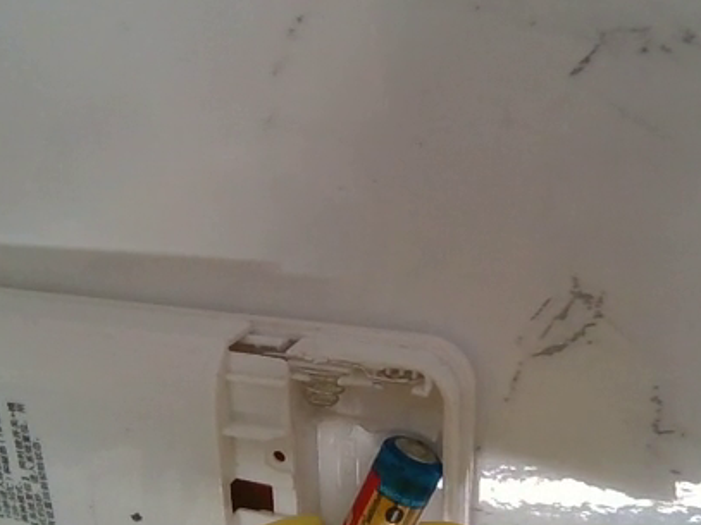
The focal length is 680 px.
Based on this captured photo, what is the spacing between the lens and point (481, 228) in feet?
0.326

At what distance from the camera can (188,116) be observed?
0.112m

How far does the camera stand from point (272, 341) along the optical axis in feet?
0.354

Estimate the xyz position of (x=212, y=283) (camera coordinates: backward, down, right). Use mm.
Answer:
(-118, 4, -24)

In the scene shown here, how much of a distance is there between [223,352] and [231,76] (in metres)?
0.043

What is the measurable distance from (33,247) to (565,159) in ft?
0.322

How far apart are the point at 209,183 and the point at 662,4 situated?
0.234ft

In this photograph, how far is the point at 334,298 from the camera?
11.0 centimetres

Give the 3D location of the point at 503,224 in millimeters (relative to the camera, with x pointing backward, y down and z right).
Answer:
(-98, -5, 22)

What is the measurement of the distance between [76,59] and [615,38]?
86 mm

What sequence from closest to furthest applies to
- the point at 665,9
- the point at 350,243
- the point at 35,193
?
the point at 665,9
the point at 350,243
the point at 35,193

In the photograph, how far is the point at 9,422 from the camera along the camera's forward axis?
0.119 metres

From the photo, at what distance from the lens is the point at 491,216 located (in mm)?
98

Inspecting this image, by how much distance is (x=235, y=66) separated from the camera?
4.22 inches

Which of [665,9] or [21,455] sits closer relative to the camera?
[665,9]

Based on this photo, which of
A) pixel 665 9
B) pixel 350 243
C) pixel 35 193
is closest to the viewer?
pixel 665 9

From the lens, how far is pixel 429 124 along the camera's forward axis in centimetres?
9.9

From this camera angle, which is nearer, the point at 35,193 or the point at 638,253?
the point at 638,253

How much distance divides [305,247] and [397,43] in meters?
0.034

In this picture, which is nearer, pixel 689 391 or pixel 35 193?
pixel 689 391

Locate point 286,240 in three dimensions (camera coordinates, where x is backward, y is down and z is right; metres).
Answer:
(-0.111, -0.004, -0.010)

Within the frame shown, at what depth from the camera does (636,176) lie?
0.296ft
